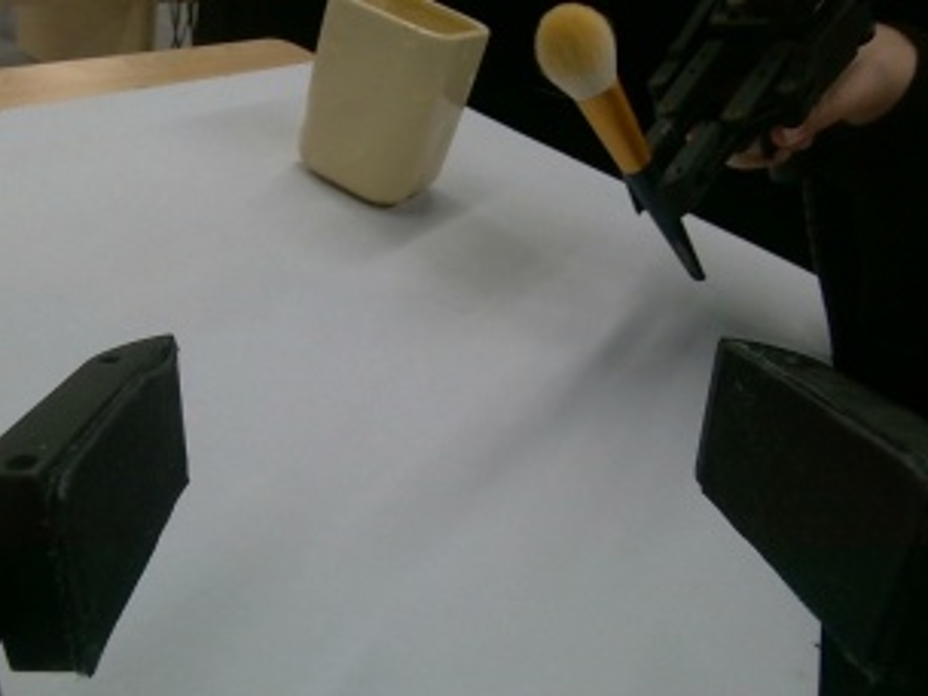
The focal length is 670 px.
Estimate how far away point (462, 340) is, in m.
0.35
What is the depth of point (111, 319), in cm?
28.8
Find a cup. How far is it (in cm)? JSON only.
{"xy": [401, 47], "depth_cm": 36.8}
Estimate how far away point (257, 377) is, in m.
0.29
